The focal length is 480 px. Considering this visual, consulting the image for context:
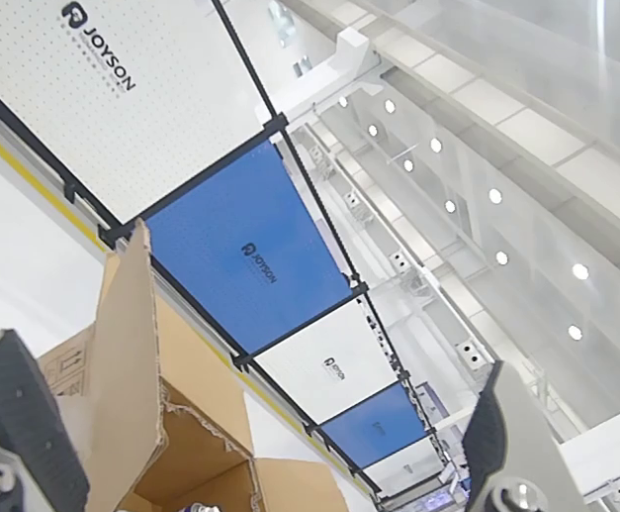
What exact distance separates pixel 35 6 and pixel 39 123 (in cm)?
47.6

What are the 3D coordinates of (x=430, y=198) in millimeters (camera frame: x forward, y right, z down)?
(8055, 1904, -880)

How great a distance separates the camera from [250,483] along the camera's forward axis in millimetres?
566

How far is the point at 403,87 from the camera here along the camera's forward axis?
25.895ft

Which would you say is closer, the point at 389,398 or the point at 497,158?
the point at 389,398

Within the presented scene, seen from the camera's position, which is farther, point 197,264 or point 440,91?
point 440,91

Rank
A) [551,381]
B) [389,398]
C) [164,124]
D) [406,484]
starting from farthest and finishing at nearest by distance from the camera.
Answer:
[551,381], [406,484], [389,398], [164,124]

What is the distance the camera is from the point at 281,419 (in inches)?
152.41

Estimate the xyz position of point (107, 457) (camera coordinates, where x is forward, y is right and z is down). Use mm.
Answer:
(246, -116, 114)

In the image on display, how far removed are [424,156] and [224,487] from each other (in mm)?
7673

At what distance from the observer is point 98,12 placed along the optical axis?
2087 mm

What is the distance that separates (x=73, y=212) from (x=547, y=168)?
544.2cm

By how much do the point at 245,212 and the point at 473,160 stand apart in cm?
520.8

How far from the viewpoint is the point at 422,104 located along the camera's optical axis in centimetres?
761.7

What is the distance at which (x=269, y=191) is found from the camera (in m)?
2.904

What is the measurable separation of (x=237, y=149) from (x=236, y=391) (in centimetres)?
217.5

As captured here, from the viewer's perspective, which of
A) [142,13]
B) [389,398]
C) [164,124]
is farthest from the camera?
[389,398]

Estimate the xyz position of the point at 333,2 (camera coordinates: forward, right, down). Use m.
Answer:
(8.173, 0.335, -3.927)

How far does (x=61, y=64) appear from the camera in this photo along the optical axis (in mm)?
2128

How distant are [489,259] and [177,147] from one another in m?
6.225

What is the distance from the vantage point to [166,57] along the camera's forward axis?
229.3 centimetres

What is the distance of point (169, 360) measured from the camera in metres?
0.521

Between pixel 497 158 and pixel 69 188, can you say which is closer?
pixel 69 188
